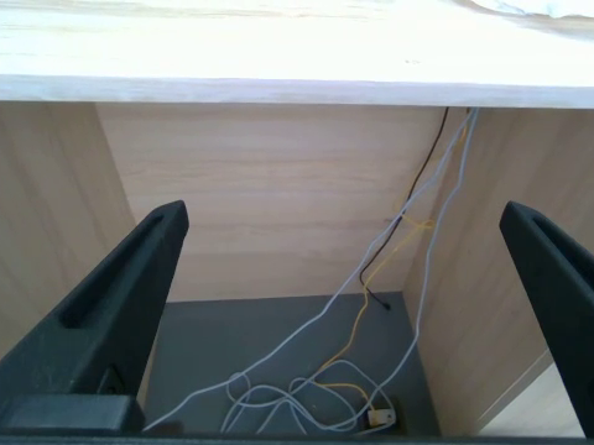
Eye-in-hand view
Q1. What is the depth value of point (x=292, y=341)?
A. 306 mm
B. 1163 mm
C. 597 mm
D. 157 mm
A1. B

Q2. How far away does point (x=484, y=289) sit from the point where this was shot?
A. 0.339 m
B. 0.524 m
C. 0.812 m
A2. C

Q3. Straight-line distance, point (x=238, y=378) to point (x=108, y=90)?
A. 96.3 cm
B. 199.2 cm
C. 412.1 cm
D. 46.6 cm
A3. A

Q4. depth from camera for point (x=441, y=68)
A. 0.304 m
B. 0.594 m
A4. A

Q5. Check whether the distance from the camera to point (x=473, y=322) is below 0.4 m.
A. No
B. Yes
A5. A

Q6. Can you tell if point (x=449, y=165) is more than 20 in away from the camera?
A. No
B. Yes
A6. B

